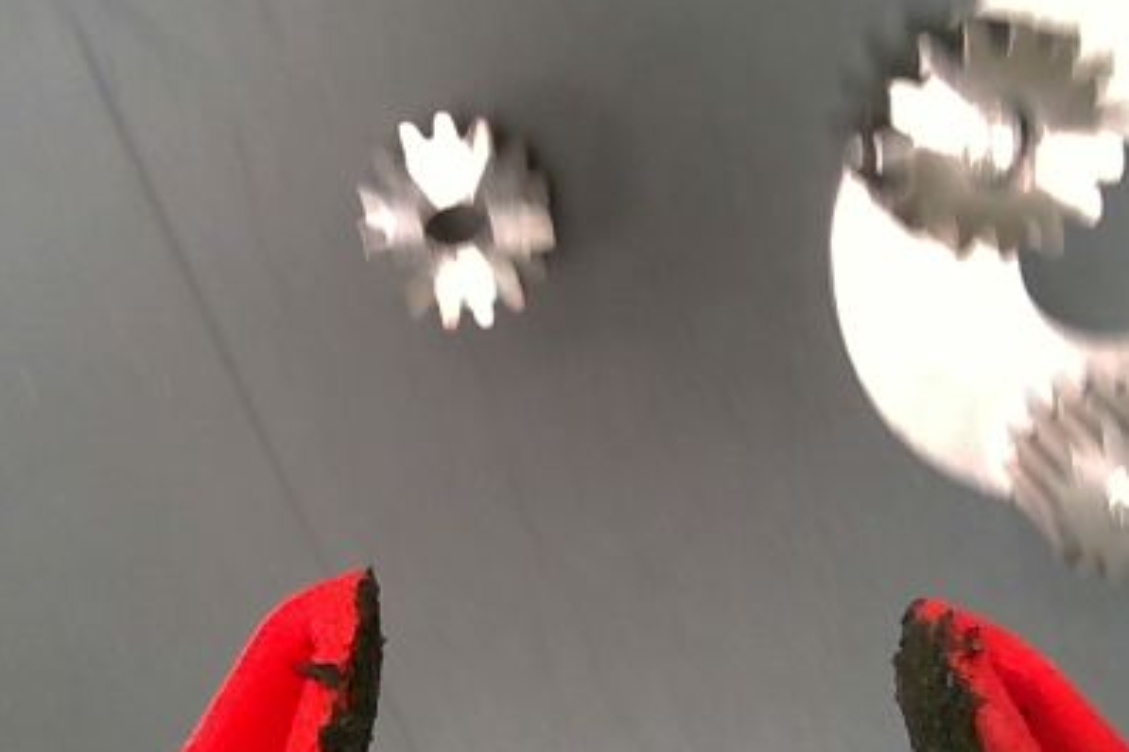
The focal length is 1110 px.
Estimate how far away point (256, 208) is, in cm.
27.0
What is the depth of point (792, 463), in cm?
29.5
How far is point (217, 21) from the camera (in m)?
0.255
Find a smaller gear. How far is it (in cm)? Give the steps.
Pixel: (452, 208)
Edge pixels: (375, 176), (544, 268)
Apparent span = √((544 − 375)² + (268 − 176)²) = 192 px
Physical span ≈ 4.4 cm
Depth = focal length × physical span / apparent span = 1110 × 4.4 / 192 = 25.4 cm
